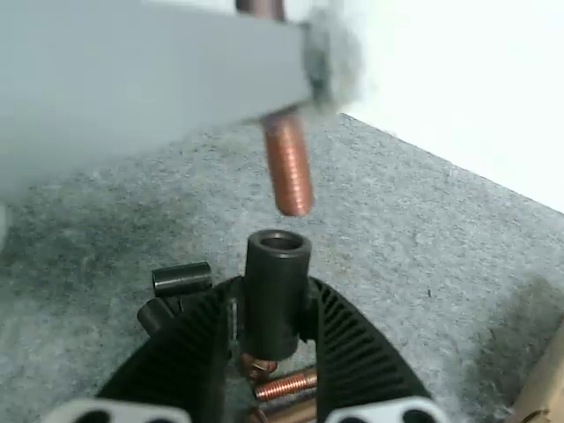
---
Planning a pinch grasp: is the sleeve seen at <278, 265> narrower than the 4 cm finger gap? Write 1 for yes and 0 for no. 1
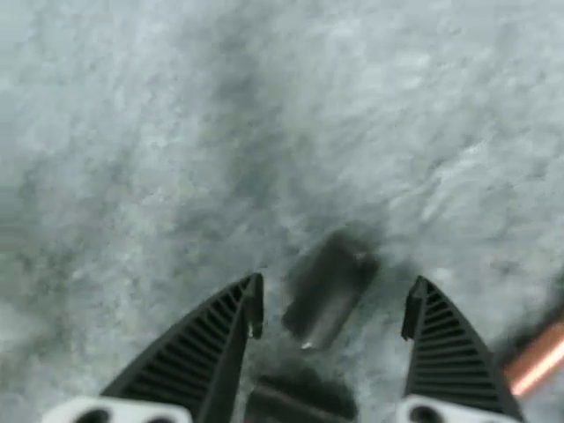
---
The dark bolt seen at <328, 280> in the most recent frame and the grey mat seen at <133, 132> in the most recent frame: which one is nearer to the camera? dark bolt
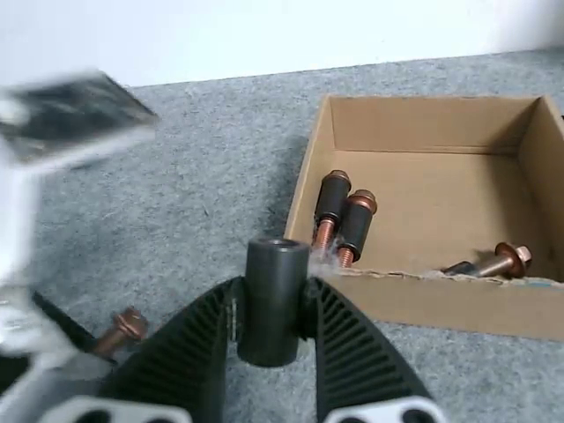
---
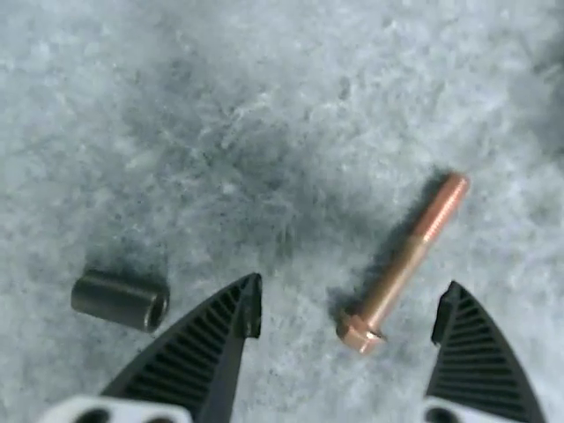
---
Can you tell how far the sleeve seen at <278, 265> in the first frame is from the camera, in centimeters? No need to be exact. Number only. 11
